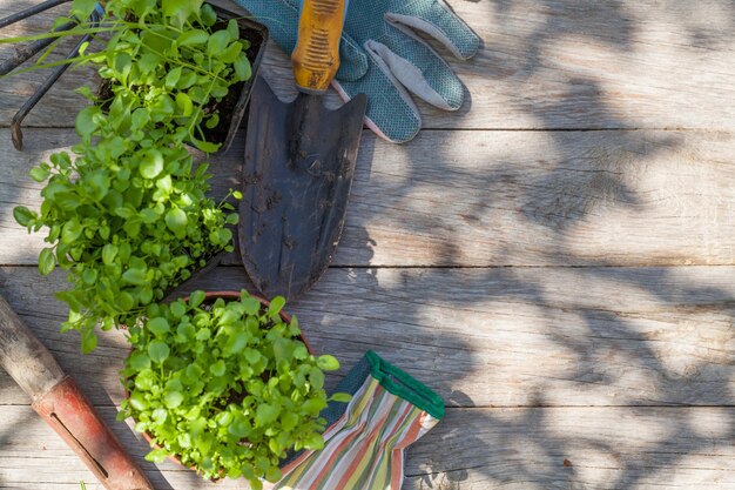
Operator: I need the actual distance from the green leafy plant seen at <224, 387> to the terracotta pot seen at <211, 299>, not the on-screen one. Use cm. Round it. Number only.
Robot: 12
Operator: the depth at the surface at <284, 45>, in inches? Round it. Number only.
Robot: 36
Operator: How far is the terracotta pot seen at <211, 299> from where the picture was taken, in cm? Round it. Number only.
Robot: 88
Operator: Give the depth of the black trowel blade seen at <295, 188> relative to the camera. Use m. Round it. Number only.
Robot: 0.90
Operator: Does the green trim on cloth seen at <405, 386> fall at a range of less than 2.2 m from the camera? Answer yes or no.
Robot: Yes
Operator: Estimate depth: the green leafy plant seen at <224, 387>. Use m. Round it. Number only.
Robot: 0.78
